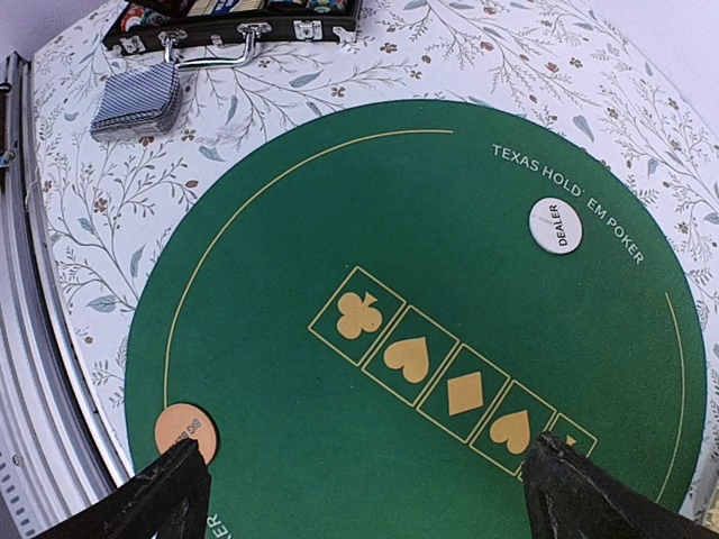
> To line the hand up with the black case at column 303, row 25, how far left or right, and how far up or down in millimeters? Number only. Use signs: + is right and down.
[-55, -164]
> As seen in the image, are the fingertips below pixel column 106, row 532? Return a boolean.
False
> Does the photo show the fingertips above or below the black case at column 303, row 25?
Below
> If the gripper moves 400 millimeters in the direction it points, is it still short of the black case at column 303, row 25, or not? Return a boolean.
False
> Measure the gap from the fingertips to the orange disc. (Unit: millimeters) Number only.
195
